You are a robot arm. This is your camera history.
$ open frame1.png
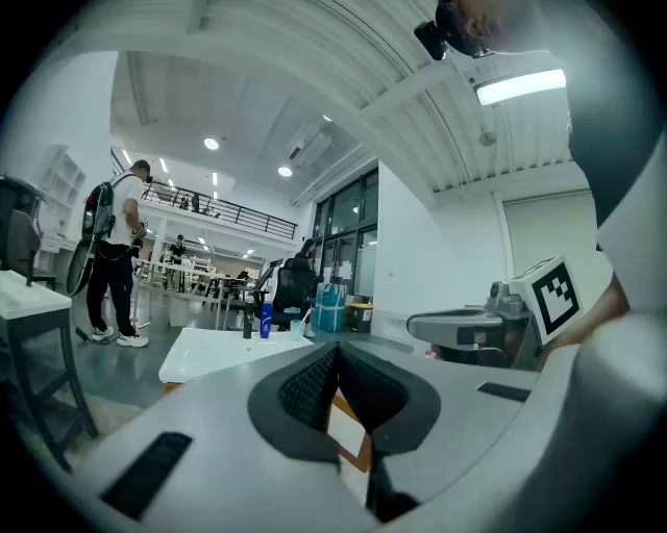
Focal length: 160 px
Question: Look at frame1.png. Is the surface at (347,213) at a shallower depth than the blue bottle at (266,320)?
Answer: no

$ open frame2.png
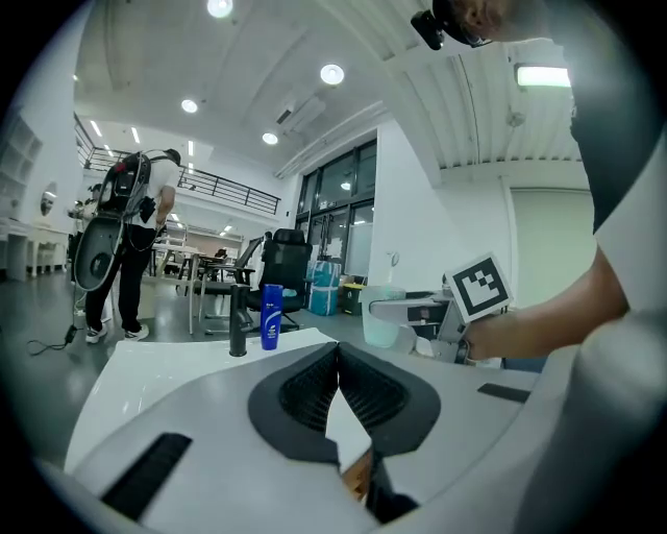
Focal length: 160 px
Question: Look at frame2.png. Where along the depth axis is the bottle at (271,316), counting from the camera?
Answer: The z-distance from the camera to the bottle at (271,316) is 38 centimeters.

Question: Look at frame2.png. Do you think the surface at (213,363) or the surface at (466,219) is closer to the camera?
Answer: Looking at the surface at (213,363) and the surface at (466,219), the camera sits closer to the surface at (213,363).

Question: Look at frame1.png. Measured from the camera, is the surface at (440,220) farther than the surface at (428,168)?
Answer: yes

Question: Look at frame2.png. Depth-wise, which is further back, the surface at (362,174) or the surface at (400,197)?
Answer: When the surface at (362,174) and the surface at (400,197) are compared by camera distance, the farther is the surface at (362,174).

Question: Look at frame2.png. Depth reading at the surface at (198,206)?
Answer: The surface at (198,206) sits 384 centimeters from the camera.

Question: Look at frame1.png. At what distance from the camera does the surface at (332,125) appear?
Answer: The camera is separated from the surface at (332,125) by 364 centimeters.

